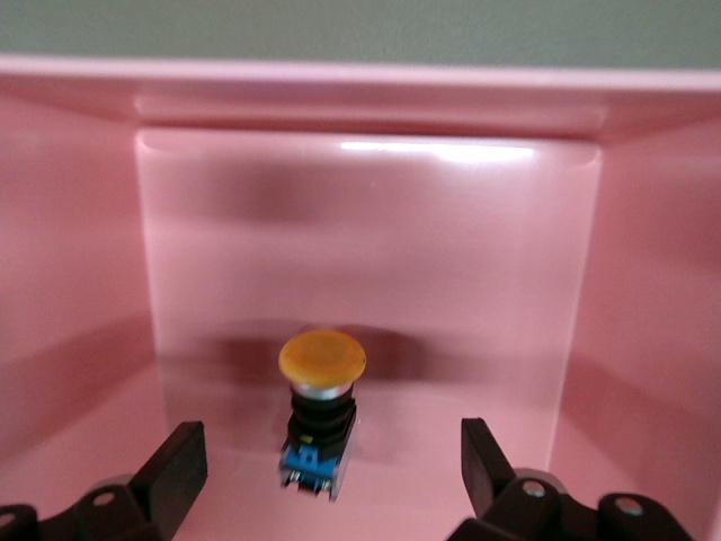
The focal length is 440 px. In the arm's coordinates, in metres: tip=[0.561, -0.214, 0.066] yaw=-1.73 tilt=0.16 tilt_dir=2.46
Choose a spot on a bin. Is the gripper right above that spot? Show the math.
Bin: pixel (507, 228)
Spot straight below the gripper: (343, 390)
Gap right in the image ≈ 0.078 m
Gap up in the image ≈ 0.065 m
Image right, in the arm's axes = (cos(yaw), sin(yaw)) = (cos(-1.73), sin(-1.73)) = (-0.159, -0.987)
Image up, in the arm's axes = (-sin(yaw), cos(yaw)) = (0.987, -0.159)
Move = gap right × image right + gap up × image up = 0.078 × (-0.159, -0.987) + 0.065 × (0.987, -0.159) = (0.052, -0.087) m
Target = tip + move = (0.561, -0.214) + (0.052, -0.087) = (0.613, -0.301) m
Distance to move = √(0.052² + (-0.087)²) = 0.101 m
Lined up (within 0.02 m)? 0.101 ≥ 0.02, so no
